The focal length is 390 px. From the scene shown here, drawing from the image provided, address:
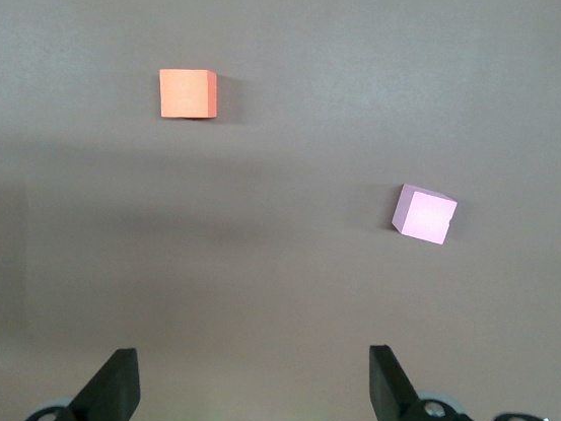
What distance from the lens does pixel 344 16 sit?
20.65 inches

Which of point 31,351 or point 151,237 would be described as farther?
point 31,351

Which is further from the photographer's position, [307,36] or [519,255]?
[519,255]

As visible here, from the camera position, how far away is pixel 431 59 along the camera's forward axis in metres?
0.532

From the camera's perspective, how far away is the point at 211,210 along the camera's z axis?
59.7 centimetres

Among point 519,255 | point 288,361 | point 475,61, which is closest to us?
point 475,61

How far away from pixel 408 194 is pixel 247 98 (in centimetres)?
26.3

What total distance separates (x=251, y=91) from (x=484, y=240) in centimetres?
41.0

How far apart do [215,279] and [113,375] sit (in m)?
0.502

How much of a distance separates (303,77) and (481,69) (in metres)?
0.243

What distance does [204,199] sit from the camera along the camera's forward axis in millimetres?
594

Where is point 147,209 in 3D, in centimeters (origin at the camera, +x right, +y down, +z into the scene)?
(-20.3, -0.2, 60.1)

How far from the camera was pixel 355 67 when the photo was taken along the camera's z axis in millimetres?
539

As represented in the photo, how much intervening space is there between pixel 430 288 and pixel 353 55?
0.368 metres

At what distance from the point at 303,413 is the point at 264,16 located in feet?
2.076

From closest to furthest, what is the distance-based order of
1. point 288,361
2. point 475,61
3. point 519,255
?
1. point 475,61
2. point 519,255
3. point 288,361

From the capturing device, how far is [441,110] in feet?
1.793

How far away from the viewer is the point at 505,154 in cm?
55.6

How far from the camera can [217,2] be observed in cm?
52.7

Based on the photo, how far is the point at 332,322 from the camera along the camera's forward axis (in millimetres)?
631

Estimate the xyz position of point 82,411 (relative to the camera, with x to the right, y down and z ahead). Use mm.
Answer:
(-57, 58, 113)

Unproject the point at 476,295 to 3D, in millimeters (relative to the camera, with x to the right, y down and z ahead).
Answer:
(306, 133, 609)

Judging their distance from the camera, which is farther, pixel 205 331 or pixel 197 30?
pixel 205 331
